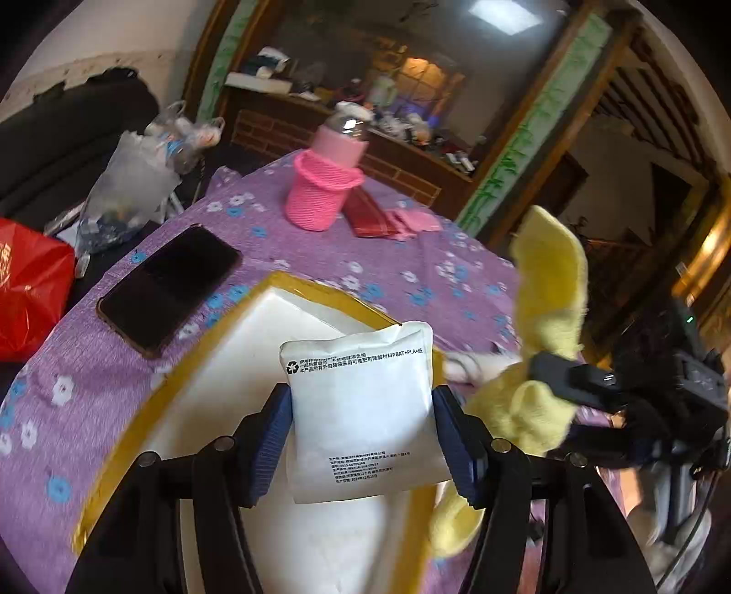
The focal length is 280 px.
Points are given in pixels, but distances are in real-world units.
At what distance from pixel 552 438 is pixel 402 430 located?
68mm

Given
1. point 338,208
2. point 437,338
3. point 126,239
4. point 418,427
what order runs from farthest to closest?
point 126,239
point 338,208
point 437,338
point 418,427

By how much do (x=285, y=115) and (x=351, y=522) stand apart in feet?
4.210

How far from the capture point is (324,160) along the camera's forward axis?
311mm

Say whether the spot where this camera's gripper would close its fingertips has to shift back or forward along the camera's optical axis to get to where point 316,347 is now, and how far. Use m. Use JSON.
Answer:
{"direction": "back", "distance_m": 0.021}

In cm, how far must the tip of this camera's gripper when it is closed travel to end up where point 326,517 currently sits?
10.9

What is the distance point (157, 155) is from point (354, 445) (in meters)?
1.002

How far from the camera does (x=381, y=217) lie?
1.496ft

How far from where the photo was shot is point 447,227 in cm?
62.1

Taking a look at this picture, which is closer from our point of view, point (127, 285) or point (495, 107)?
point (127, 285)

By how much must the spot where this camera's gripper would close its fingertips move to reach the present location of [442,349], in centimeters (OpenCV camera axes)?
(9.9, 0.7, 19.9)

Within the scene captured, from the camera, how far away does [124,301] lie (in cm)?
17.4

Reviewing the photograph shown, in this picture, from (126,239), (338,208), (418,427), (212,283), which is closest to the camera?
(418,427)

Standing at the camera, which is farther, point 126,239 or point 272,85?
point 272,85

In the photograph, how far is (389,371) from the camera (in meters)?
0.108

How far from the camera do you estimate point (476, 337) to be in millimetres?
388

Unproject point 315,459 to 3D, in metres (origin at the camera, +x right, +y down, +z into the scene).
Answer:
(-0.018, 0.058, 0.101)

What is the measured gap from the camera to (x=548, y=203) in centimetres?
361.4

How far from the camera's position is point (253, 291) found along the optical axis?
0.760 feet

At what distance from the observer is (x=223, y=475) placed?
0.195 feet

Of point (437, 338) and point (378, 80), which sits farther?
point (378, 80)

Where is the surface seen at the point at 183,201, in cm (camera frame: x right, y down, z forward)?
(-61.6, -39.4, 77.8)

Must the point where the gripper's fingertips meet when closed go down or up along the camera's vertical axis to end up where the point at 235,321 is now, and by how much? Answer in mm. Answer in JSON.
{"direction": "up", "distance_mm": 29}

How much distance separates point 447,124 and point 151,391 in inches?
54.62

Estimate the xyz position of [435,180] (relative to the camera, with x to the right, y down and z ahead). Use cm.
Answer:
(32.2, -57.7, 107.5)

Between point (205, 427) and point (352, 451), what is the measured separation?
0.121 metres

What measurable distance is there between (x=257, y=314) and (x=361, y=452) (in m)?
0.182
